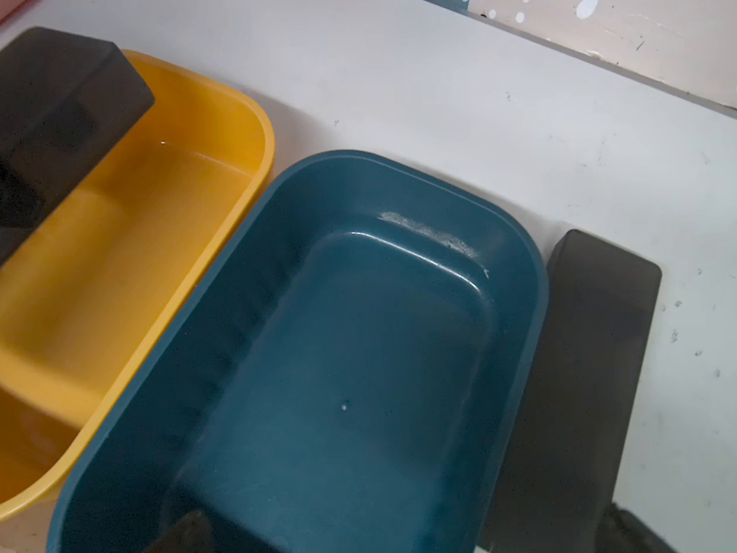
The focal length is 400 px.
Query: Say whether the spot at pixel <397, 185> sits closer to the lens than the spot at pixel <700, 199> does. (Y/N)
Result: Y
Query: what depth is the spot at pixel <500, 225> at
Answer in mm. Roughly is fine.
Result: Roughly 226 millimeters.
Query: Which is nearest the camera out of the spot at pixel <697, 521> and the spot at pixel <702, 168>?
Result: The spot at pixel <697, 521>.
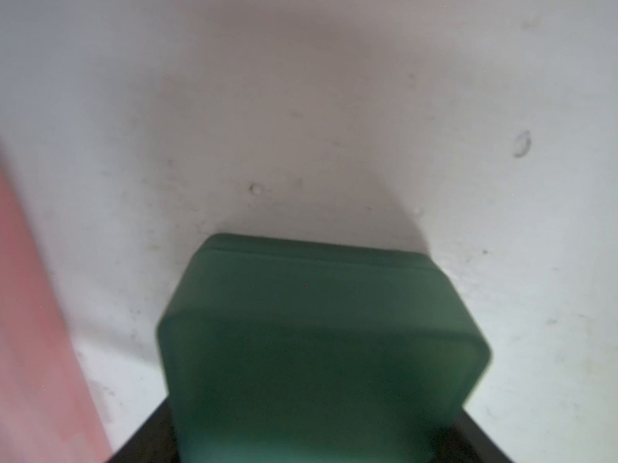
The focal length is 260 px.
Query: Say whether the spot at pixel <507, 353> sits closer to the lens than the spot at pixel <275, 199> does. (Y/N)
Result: N
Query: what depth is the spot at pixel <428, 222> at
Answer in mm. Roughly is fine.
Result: Roughly 69 millimeters.
